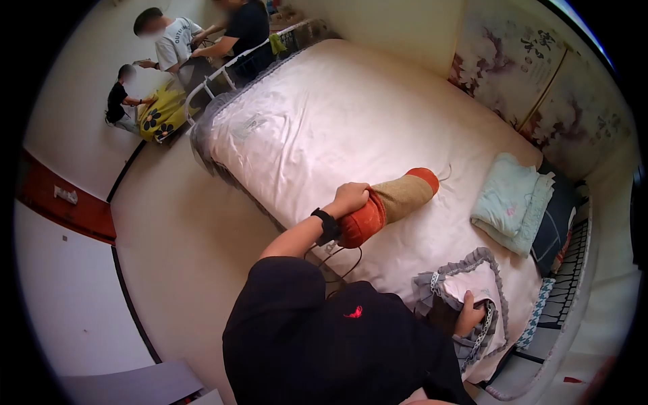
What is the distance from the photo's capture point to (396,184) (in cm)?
59.4

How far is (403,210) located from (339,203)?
0.721 feet

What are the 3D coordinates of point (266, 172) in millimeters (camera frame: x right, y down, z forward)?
(-312, -215, 955)

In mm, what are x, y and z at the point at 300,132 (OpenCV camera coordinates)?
(-156, -439, 1007)

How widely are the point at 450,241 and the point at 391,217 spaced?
14.85 inches

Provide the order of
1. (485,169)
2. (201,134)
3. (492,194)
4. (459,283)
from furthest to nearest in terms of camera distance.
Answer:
(201,134)
(485,169)
(492,194)
(459,283)

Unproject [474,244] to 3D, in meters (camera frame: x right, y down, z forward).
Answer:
(0.628, 0.118, 0.749)

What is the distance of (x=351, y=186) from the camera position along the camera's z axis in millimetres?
525

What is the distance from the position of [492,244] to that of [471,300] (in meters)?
0.575

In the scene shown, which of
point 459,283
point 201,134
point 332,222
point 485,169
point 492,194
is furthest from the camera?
point 201,134

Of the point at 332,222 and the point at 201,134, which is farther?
the point at 201,134

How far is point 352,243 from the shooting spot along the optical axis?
1.736 ft

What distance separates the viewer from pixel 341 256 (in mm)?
808

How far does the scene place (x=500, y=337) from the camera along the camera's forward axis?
1.637 feet

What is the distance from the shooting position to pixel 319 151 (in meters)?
0.972

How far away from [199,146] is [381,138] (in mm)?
1123

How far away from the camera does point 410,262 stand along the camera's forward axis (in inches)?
29.69

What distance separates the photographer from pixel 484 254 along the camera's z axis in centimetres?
69.9

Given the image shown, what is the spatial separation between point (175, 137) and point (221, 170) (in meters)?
1.662

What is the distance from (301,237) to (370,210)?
20.0cm

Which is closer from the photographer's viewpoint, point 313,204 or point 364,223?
point 364,223

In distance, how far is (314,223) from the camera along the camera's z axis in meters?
0.459

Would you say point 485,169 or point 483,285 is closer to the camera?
point 483,285
